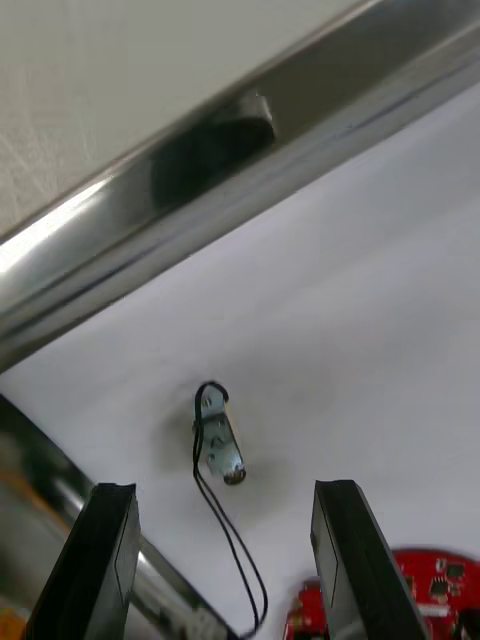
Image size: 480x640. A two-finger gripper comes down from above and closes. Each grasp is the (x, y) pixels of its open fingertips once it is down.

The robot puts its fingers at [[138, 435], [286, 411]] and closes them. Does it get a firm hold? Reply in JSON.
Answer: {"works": true}

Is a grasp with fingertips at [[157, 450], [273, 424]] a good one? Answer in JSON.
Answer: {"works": true}

